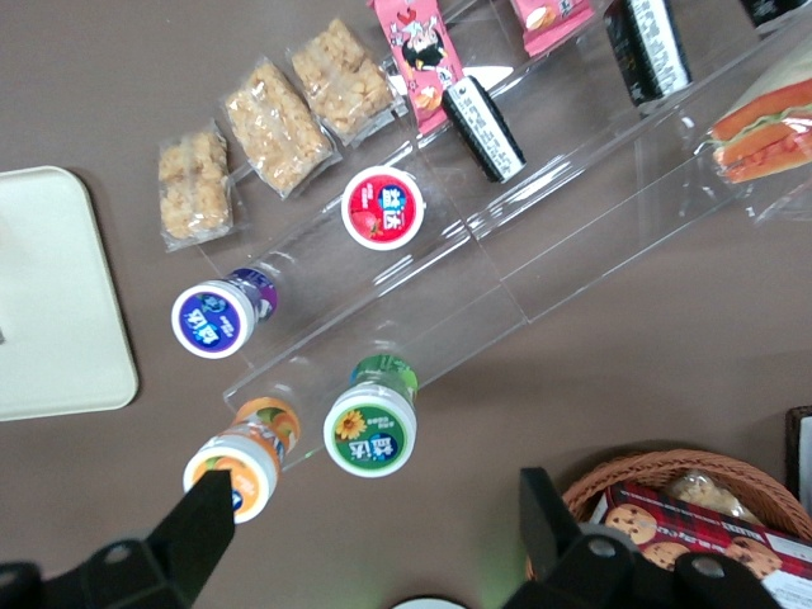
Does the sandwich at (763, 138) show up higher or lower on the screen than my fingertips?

Higher.

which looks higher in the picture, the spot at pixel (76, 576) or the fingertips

The fingertips.

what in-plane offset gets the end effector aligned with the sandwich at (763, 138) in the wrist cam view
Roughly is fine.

22 centimeters to the right, then 13 centimeters up.

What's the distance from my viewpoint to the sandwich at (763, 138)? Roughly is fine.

Around 29 centimeters.

